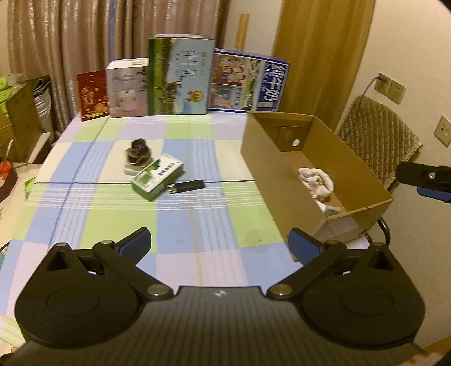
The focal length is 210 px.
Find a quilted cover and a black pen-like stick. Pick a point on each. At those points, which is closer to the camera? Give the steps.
Quilted cover: pixel (378, 135), depth ≈ 70.2 cm
Black pen-like stick: pixel (187, 185), depth ≈ 45.0 cm
Compare the depths: 45.0 < 70.2
Answer: black pen-like stick
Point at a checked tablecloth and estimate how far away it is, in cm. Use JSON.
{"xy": [197, 225], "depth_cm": 38.6}
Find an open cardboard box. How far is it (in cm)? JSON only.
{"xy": [282, 174], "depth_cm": 36.6}
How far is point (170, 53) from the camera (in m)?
0.531
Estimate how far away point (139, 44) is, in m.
1.177
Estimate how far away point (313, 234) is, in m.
0.288
